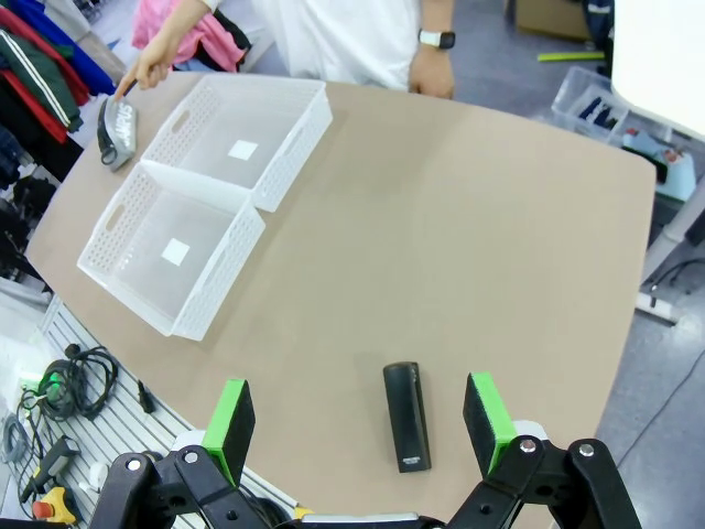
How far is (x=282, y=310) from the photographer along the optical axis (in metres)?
0.51

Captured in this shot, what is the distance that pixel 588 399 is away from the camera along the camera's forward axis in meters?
0.37

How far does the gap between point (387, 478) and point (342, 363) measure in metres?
0.14

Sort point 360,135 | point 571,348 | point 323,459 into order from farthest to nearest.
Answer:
point 360,135 → point 323,459 → point 571,348

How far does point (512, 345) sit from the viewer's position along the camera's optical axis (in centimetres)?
41.8

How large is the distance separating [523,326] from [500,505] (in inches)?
15.08

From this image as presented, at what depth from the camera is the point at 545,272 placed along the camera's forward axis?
438 mm

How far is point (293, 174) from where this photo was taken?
0.59 metres

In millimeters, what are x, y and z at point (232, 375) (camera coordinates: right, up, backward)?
(-157, -134, -496)

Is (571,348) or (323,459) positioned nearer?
(571,348)

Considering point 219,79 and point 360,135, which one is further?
point 219,79

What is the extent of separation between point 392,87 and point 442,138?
22.5cm

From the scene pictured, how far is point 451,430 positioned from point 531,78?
6.129ft

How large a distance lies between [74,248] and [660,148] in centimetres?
156.6

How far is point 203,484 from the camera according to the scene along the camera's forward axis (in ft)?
0.27

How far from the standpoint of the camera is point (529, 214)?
0.47m

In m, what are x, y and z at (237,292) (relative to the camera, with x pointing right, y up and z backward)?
(-0.161, -0.029, -0.543)

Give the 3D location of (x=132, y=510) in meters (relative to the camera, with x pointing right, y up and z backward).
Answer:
(-0.051, -0.056, -0.072)

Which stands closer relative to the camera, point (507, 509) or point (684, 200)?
point (507, 509)

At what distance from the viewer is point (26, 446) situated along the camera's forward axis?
27.10 inches

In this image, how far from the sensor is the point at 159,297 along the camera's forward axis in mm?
581

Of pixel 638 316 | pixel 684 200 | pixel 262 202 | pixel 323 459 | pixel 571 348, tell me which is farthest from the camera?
pixel 638 316

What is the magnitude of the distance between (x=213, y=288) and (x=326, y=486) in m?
0.29
